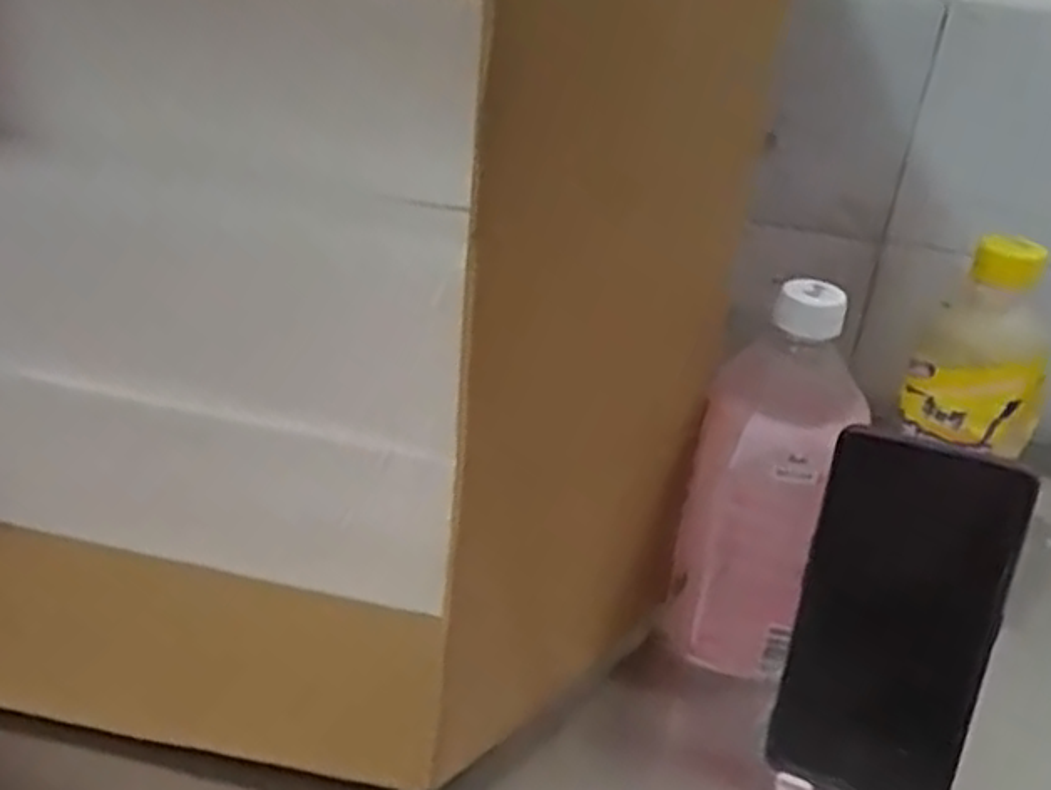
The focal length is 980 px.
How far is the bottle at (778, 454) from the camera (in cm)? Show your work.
Edges: (834, 285), (696, 665)
Actual span ≈ 19.9 cm
Span in pixels = sqrt((834 - 696)^2 + (665 - 285)^2) = 404 px
Distance = focal length * actual span / span in pixels = 980 * 19.9 / 404 = 48.3 cm
